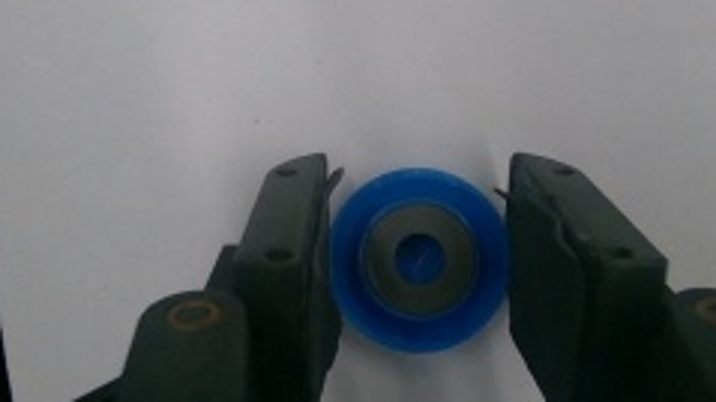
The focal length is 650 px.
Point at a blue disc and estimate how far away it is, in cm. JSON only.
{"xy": [417, 229], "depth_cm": 9.1}
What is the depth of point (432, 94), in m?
0.11
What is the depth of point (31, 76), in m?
0.12
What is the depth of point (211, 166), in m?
0.11
